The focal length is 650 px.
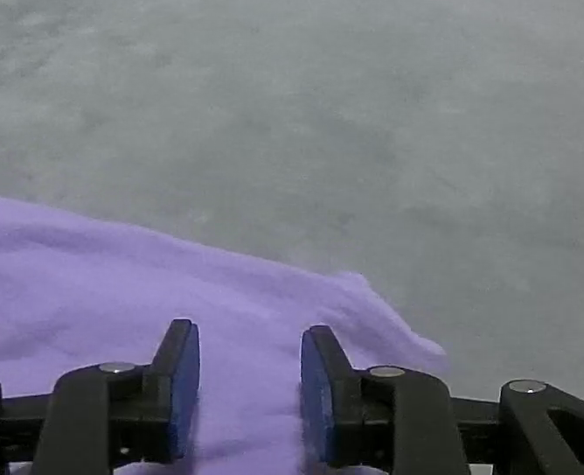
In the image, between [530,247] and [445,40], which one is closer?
[530,247]

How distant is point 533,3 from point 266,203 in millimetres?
282

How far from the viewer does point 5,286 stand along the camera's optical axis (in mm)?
168

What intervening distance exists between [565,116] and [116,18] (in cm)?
36.6

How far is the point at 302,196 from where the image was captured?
0.948 ft

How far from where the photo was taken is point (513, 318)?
21.8 cm

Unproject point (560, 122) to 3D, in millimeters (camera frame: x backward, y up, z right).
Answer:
(-308, 56, 137)

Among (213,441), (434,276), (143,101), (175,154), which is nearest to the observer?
(213,441)

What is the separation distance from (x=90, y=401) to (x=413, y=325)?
153 mm

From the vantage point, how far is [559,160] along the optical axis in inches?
11.18

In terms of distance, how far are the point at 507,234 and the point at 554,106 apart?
0.11 meters

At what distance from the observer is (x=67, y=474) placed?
0.226 feet

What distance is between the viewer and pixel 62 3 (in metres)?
0.56

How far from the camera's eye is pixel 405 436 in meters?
0.08

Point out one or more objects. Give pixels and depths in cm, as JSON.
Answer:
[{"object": "purple garment", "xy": [86, 289], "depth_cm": 17.1}]

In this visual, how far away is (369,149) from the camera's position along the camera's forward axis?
0.31 m

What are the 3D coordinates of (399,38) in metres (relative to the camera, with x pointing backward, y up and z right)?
(-0.405, 0.128, 0.071)

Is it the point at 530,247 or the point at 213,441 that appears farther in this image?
the point at 530,247
